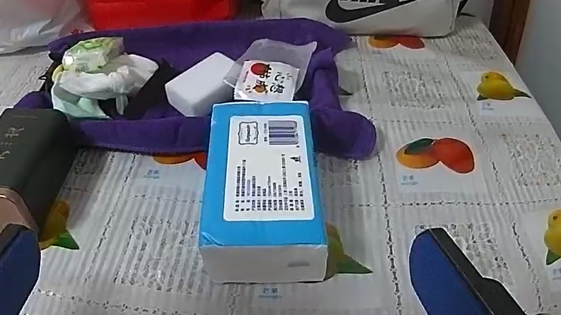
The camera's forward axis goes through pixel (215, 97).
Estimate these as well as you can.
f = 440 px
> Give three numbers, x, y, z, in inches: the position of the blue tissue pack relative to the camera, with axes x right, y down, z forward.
(1.0, 2.9, 12.1)
